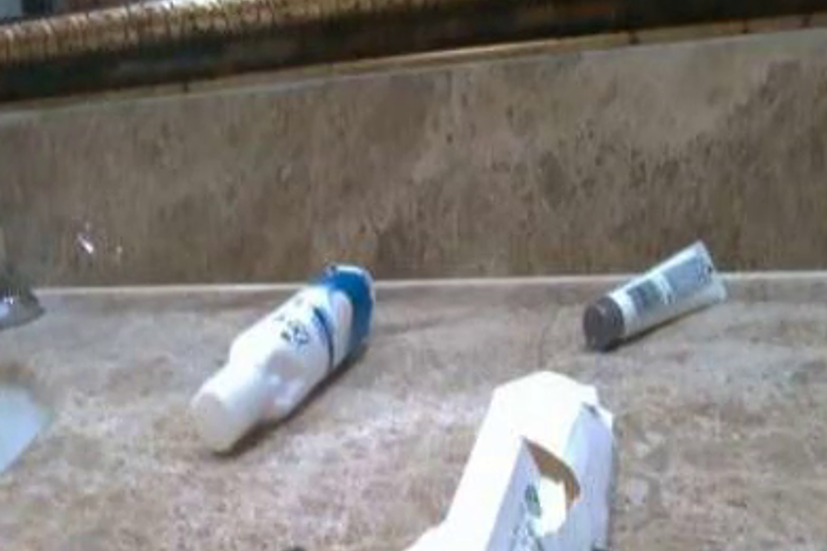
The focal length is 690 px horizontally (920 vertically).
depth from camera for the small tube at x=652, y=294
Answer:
Approx. 41.2 cm.
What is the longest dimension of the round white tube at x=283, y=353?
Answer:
Approx. 13.5 cm.
